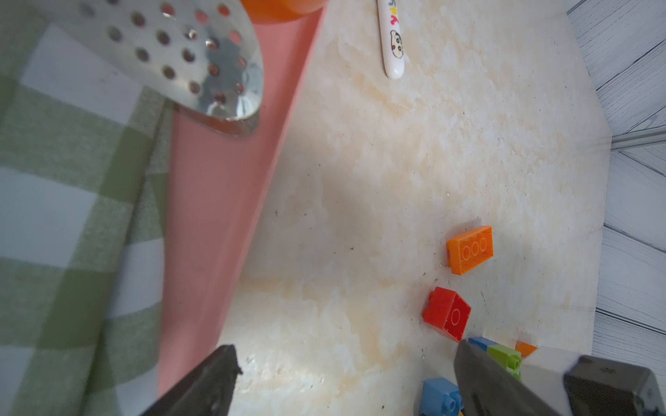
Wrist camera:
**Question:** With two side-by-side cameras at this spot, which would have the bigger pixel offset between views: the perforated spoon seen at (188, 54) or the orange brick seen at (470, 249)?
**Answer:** the perforated spoon

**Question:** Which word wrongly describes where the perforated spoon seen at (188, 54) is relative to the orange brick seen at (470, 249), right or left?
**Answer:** right

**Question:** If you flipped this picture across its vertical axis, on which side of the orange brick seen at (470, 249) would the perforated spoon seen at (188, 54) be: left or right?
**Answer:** right

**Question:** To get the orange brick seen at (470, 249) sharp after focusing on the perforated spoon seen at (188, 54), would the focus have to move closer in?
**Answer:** no

